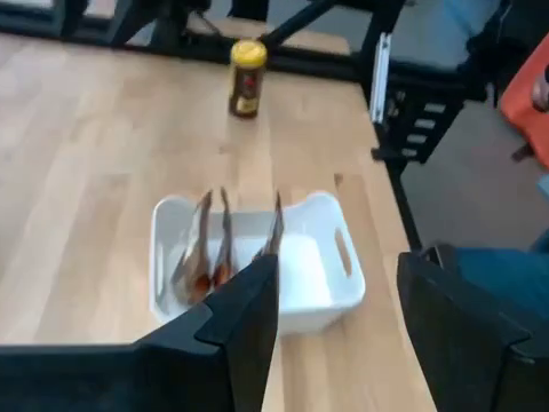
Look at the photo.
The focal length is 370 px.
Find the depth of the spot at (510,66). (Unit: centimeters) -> Looks like 69.8 centimeters.
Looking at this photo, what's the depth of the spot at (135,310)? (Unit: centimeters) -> Roughly 38.7 centimeters.
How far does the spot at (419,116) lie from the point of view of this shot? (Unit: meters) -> Estimated at 0.766 meters.
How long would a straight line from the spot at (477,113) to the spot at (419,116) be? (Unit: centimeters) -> ~174.0 centimeters
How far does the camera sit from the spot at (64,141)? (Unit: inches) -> The camera is 20.1 inches from the spot at (64,141).
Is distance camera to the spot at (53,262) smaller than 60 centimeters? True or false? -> True.
